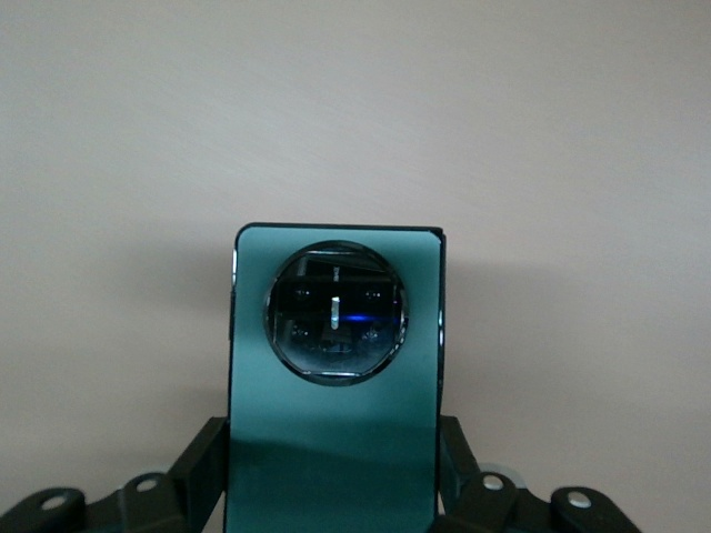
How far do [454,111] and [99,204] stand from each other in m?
0.174

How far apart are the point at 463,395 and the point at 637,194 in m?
0.137

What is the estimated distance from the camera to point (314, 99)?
0.201m

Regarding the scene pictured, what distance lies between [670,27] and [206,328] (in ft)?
0.888

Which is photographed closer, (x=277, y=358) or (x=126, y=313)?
(x=277, y=358)

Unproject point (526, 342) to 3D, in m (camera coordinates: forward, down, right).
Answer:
(0.225, 0.037, 0.088)

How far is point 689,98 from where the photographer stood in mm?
214

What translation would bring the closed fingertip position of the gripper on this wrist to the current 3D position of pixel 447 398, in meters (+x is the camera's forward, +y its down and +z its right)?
(0.062, 0.005, 0.057)

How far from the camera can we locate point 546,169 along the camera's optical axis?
214 mm

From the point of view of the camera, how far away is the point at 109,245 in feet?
0.668

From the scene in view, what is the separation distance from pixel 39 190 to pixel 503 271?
0.742 feet

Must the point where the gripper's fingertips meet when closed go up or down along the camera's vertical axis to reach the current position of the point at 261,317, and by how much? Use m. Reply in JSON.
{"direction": "up", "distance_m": 0.047}

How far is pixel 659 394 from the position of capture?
0.772 ft

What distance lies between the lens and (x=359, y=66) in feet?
0.659

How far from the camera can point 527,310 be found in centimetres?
22.3

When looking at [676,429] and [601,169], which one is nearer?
[601,169]

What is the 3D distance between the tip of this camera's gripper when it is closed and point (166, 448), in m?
0.108

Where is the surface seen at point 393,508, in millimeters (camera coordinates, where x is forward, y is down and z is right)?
(135, 75, 11)

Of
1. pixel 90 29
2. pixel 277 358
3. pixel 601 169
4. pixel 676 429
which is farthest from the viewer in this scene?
pixel 676 429

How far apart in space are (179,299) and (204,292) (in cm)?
1.3

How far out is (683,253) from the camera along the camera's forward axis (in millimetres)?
225

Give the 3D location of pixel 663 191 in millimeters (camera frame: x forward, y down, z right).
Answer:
(220, -41, 157)

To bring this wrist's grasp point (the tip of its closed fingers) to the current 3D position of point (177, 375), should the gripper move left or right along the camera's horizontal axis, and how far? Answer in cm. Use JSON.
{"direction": "left", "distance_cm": 8.1}

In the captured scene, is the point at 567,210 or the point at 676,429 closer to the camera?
the point at 567,210

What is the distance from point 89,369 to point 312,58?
185 mm

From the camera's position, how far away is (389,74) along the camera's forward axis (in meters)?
0.202

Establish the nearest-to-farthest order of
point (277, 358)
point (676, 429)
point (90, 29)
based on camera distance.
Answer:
1. point (277, 358)
2. point (90, 29)
3. point (676, 429)
